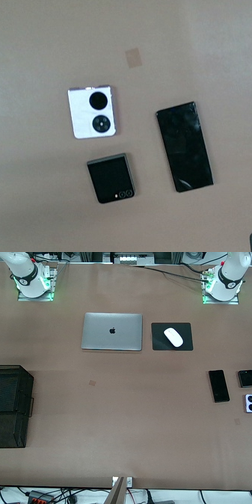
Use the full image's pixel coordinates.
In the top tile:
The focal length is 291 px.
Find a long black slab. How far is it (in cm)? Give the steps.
Pixel: (184, 145)
Opposite edges: (174, 106), (195, 188)
Size in pixels = sqrt((195 - 174)^2 + (188 - 106)^2) = 85 px
Actual size ≈ 15.6 cm
Distance = focal length * actual size / size in pixels = 291 * 15.6 / 85 = 53.4 cm
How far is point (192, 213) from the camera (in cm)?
56.0
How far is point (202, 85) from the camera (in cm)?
50.7
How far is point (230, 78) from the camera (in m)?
0.50
